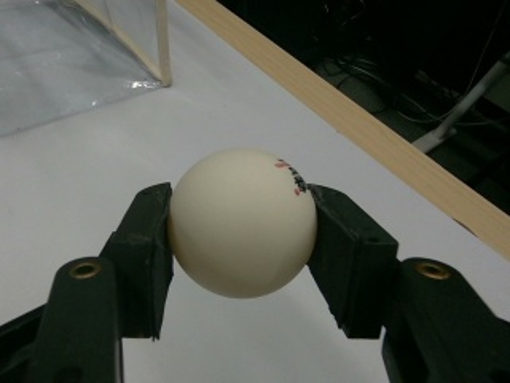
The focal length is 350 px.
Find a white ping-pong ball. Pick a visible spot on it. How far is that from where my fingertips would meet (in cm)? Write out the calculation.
Where the fingertips would meet: pixel (237, 211), depth: about 11.2 cm
White ping-pong ball: pixel (241, 219), depth: about 7.8 cm
Forward = object depth - fingertip depth = 7.8 - 11.2 = -3.4 cm
Right of the fingertips: about -0.2 cm
Down from the fingertips: about 0.0 cm
Distance = sqrt(forward^2 + right^2 + down^2) = sqrt((-3.4)^2 + (-0.2)^2 + 0.0^2) = 3.4 cm
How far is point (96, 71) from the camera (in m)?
0.35
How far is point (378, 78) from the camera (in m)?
1.66
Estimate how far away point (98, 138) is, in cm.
29.4
